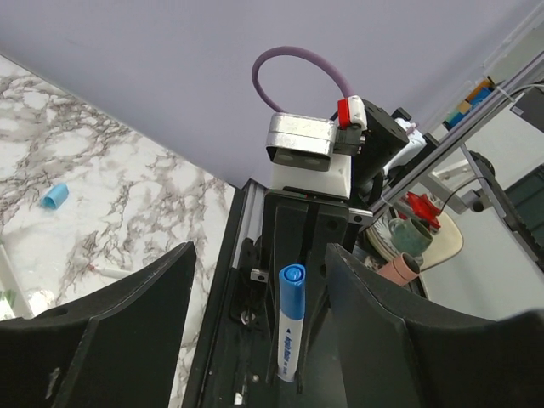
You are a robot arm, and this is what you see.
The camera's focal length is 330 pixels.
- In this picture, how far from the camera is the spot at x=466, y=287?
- From the lens, the spot at x=466, y=287 is about 242.7 cm away.
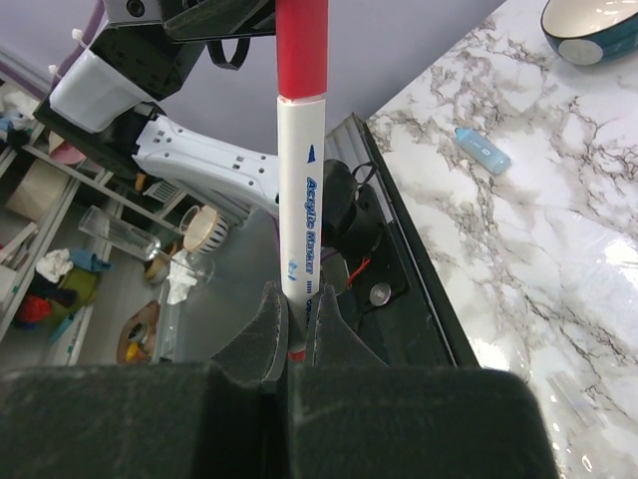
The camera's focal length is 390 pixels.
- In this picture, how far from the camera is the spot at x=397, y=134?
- From the lens, the spot at x=397, y=134 is about 59.8 cm away.
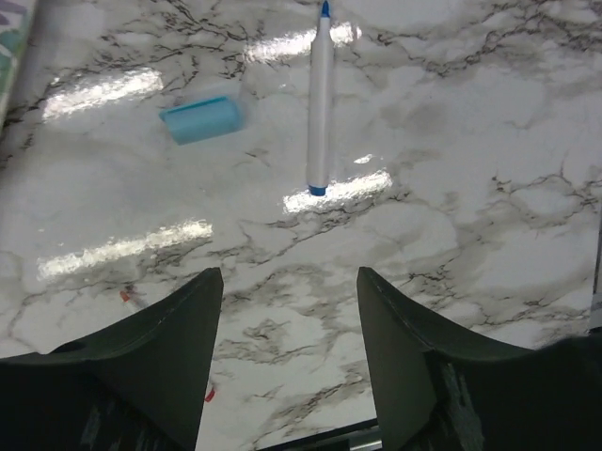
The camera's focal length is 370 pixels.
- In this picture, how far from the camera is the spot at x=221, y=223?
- From the lens, the spot at x=221, y=223 is about 24.8 cm away.
